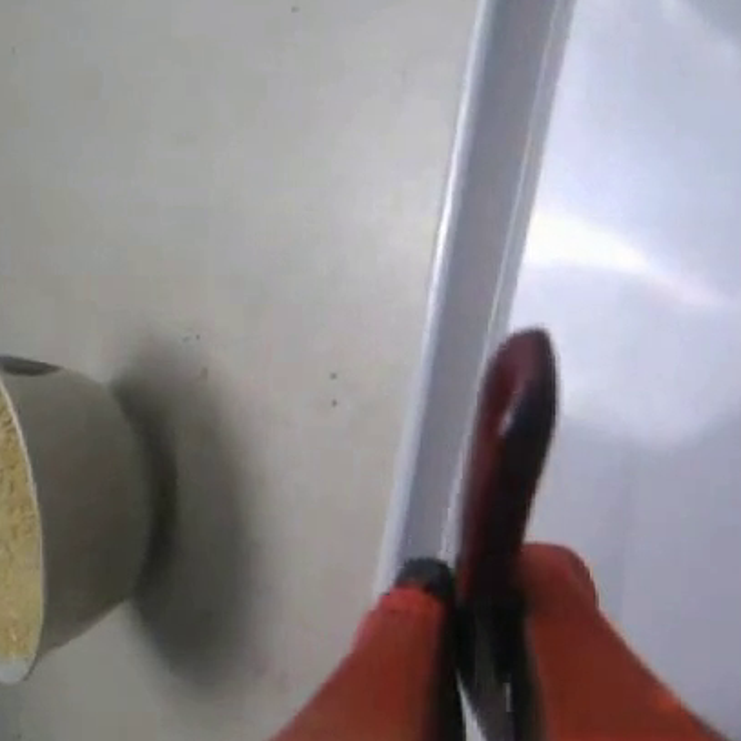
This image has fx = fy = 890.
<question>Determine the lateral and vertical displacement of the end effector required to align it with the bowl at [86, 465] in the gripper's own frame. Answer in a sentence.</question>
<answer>Go 13.3 cm left and 6.1 cm down.</answer>
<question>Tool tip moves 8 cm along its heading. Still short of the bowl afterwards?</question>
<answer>yes</answer>
